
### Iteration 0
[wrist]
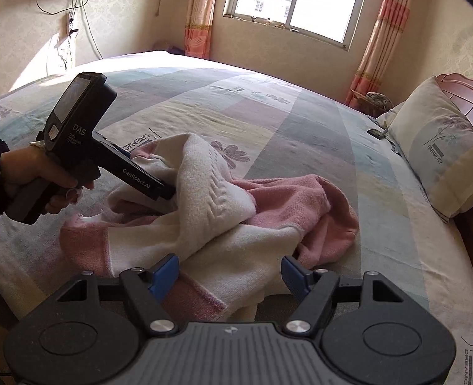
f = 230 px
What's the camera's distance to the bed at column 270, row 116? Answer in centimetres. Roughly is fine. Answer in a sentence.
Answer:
The bed at column 270, row 116 has a depth from the camera of 72 centimeters.
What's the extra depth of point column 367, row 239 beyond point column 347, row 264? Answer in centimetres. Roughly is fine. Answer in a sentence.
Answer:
Seen from the camera, point column 367, row 239 lies further off than point column 347, row 264 by about 5 centimeters.
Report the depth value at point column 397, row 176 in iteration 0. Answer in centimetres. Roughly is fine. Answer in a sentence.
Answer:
The depth of point column 397, row 176 in iteration 0 is 63 centimeters.

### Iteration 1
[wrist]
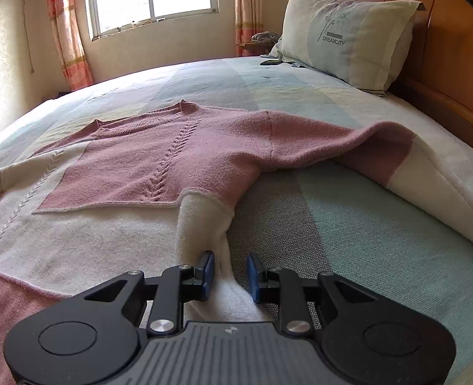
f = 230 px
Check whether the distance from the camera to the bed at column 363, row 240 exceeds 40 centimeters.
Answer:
no
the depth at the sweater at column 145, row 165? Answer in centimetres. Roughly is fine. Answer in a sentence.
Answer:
The z-distance from the camera to the sweater at column 145, row 165 is 26 centimeters.
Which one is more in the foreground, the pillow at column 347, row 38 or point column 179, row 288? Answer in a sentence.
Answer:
From the camera's viewpoint, the closer of the pillow at column 347, row 38 and point column 179, row 288 is point column 179, row 288.
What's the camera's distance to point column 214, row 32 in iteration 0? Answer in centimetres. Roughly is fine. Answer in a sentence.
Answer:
Along the camera's viewing axis, point column 214, row 32 in iteration 0 is 220 centimeters out.
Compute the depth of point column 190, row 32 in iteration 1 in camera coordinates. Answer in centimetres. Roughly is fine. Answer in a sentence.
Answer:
The distance from the camera to point column 190, row 32 in iteration 1 comes out to 195 centimeters.
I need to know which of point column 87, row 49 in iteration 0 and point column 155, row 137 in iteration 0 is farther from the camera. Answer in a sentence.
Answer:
Of point column 87, row 49 in iteration 0 and point column 155, row 137 in iteration 0, the one farther from the camera is point column 87, row 49 in iteration 0.
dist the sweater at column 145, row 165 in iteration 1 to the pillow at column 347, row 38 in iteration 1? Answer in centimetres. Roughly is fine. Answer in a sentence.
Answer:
The segment joining the sweater at column 145, row 165 in iteration 1 and the pillow at column 347, row 38 in iteration 1 has a length of 67 centimeters.
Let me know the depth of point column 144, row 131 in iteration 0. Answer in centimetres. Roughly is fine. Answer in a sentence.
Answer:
Looking through the camera, point column 144, row 131 in iteration 0 is about 49 centimeters away.
